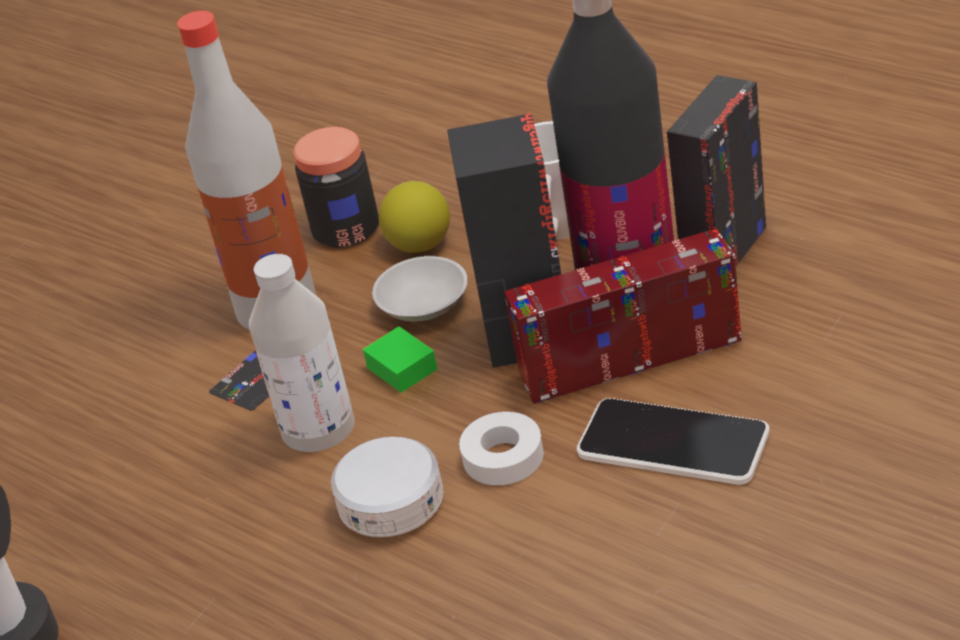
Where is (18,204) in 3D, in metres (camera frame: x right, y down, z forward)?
(-0.477, -0.119, 1.870)

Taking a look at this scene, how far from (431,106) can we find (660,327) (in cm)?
50.5

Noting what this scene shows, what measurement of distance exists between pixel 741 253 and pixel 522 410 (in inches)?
10.32

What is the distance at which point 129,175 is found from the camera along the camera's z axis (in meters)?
1.88

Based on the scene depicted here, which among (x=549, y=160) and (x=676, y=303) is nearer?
(x=676, y=303)

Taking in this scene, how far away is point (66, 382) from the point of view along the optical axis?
5.329 ft

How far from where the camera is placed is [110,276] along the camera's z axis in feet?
5.72

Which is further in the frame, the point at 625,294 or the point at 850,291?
the point at 850,291

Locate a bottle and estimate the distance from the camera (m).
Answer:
[299, 359], 1.440 m

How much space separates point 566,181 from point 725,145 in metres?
0.14

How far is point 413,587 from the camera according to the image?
1364 mm

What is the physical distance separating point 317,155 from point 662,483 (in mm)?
480

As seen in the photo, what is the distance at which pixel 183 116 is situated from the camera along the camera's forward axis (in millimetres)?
1958

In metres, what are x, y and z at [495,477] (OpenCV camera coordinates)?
(0.012, 0.125, 1.431)

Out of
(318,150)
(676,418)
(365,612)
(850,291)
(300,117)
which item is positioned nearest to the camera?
(365,612)

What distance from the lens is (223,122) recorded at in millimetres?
1513

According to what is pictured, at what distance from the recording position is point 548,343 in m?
1.47

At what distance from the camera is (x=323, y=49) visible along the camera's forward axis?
2.03 meters
